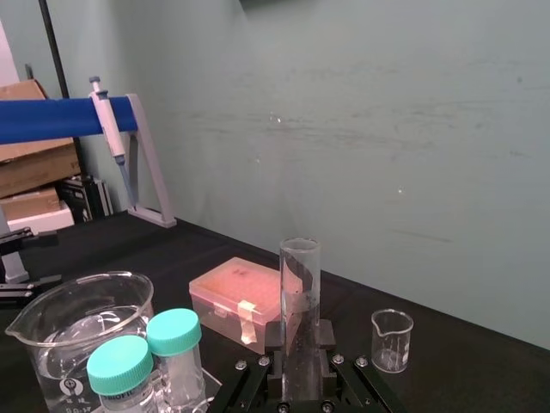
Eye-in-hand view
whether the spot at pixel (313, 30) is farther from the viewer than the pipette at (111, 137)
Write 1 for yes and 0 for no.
1
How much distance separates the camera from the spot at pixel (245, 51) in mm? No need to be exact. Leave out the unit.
864
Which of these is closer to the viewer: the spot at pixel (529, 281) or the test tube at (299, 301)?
test tube at (299, 301)
